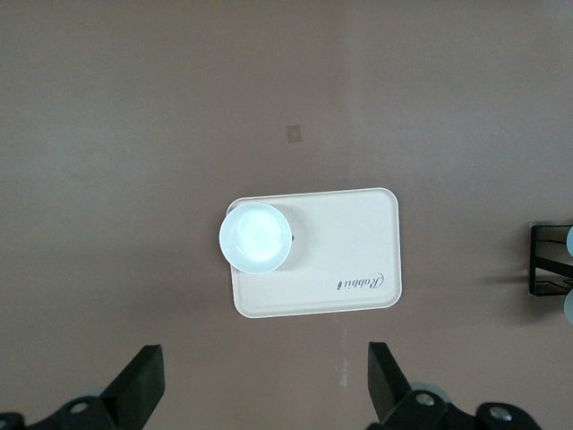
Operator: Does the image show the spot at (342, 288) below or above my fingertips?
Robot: Above.
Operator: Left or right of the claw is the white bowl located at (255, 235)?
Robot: Left.
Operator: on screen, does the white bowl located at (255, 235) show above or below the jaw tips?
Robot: Above.
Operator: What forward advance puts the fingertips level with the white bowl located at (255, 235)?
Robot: 440 mm.
